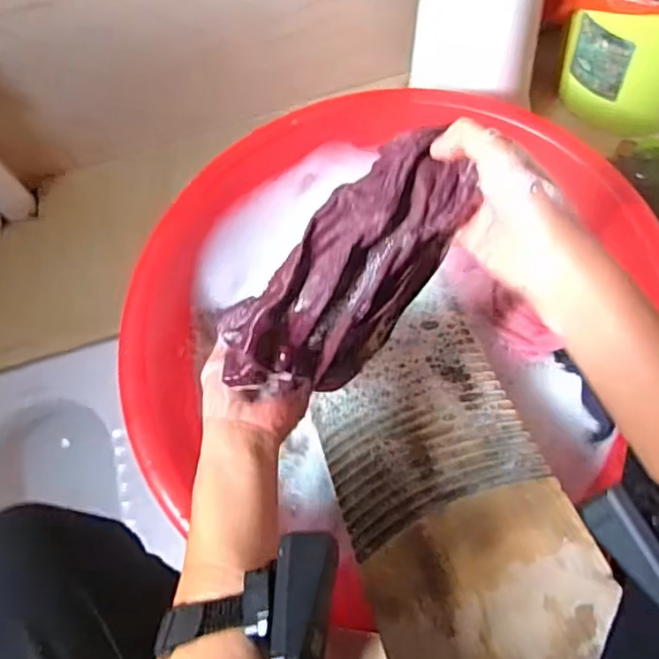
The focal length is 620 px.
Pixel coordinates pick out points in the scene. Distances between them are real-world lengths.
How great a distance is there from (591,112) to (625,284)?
681mm

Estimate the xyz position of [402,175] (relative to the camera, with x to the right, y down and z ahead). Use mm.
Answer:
(45, -93, 365)

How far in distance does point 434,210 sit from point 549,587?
1.096 ft

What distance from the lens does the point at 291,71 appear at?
2.992 feet

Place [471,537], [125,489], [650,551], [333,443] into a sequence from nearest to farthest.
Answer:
[650,551]
[471,537]
[333,443]
[125,489]

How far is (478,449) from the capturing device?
0.60 m

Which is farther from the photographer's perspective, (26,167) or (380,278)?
(26,167)

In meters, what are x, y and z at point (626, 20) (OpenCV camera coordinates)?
(0.392, -0.406, 0.748)

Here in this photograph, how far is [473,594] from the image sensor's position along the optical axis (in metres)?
0.52

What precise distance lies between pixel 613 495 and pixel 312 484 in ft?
1.33

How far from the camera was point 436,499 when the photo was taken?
58.2 cm

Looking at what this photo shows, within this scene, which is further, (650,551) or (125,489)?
(125,489)

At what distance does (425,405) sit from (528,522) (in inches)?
5.86

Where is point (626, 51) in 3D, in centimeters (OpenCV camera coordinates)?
(38.4, -35.7, 73.5)

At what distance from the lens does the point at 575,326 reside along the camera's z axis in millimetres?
333

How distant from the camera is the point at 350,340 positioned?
0.47 m

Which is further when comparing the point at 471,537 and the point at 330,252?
the point at 471,537

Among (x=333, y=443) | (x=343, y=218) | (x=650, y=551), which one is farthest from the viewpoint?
(x=333, y=443)

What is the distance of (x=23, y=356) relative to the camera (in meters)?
0.93

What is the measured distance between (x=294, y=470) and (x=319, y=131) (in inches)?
15.83

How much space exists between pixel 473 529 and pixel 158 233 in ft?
1.50

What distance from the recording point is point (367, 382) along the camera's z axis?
673 mm

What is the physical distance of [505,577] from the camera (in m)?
0.53
